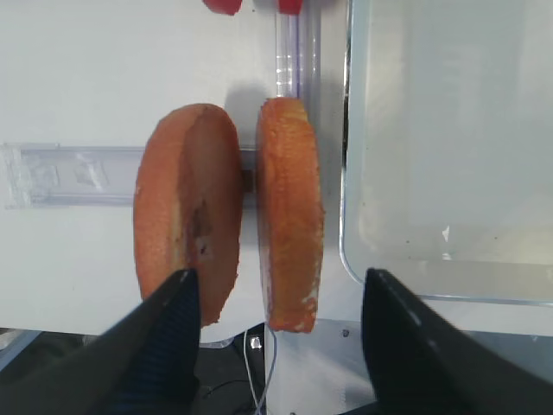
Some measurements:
* **the point at x=161, y=40 camera range:** 220 mm.
* **depth to the point at x=264, y=54:** 215 mm.
* **the point at x=274, y=252 distance from viewpoint:** 135 mm.
* **the point at x=360, y=233 depth (from camera):** 236 mm.
* **depth at the point at x=426, y=353:** 79 mm.
* **the point at x=111, y=115 distance to camera:** 236 mm.
